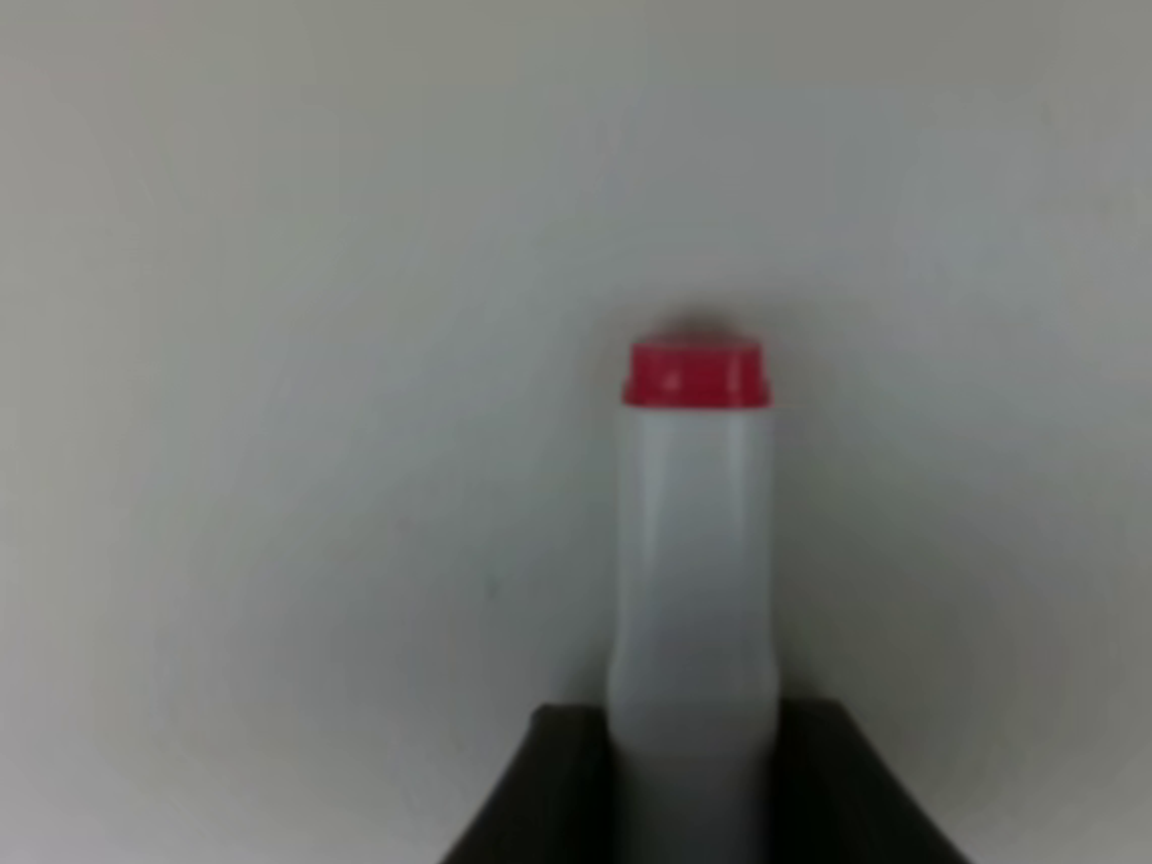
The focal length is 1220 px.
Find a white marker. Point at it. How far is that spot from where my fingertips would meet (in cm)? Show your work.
Where the fingertips would meet: pixel (688, 748), depth ≈ 12.4 cm
White marker: pixel (693, 671), depth ≈ 10.4 cm
Ahead = object depth - fingertip depth = 10.4 - 12.4 = -2.0 cm
Right of the fingertips ≈ 0.0 cm
Down from the fingertips ≈ -1.1 cm
Total distance = √(ahead² + right² + down²) = √((-2.0)² + 0.0² + (-1.1)²) = 2.3 cm
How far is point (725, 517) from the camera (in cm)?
10.4
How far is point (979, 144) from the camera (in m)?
0.117
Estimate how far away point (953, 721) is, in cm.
13.0
